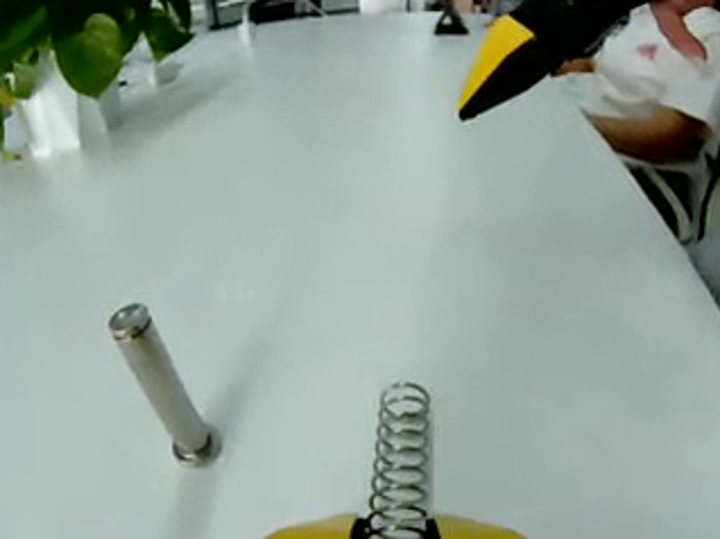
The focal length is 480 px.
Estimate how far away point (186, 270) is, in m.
0.230
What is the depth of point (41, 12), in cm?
30.5
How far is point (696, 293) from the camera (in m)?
0.195
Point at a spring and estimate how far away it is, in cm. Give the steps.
Position in the image: (401, 429)
Endpoints: (375, 464), (429, 469)
Size in the image = sqrt((429 - 375)**2 + (469 - 464)**2) = 54 px
Real size ~ 1.6 cm
Depth = focal length * real size / size in the image = 480 * 1.6 / 54 = 14.2 cm
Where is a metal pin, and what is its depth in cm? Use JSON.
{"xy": [195, 440], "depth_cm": 14.0}
